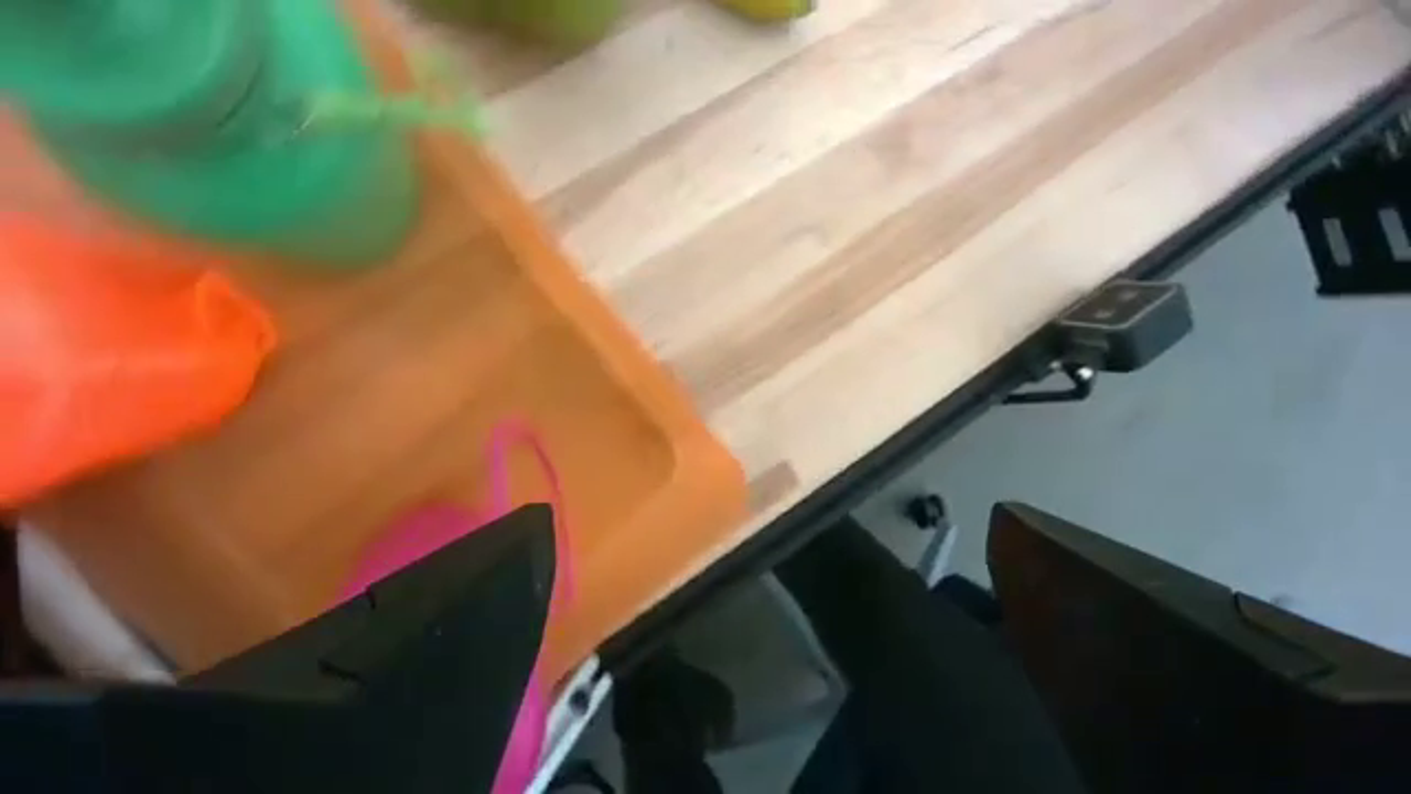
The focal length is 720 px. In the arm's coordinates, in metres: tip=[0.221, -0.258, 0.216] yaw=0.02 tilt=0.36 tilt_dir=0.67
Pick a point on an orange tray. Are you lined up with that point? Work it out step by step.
Orange tray: at (457, 340)
Spot straight below the gripper: (594, 380)
Offset right in the image ≈ -0.059 m
Offset up in the image ≈ 0.019 m
Image right, in the arm's axes = (cos(yaw), sin(yaw)) = (cos(0.02), sin(0.02)) = (1.000, 0.020)
Image up, in the arm's axes = (-sin(yaw), cos(yaw)) = (-0.020, 1.000)
Move = offset right × image right + offset up × image up = -0.059 × (1.000, 0.020) + 0.019 × (-0.020, 1.000) = (-0.059, 0.018) m
New position = tip + move = (0.221, -0.258) + (-0.059, 0.018) = (0.162, -0.240) m
Distance to move = √((-0.059)² + 0.018²) = 0.062 m
Lined up (within 0.02 m)? 0.062 ≥ 0.02, so no
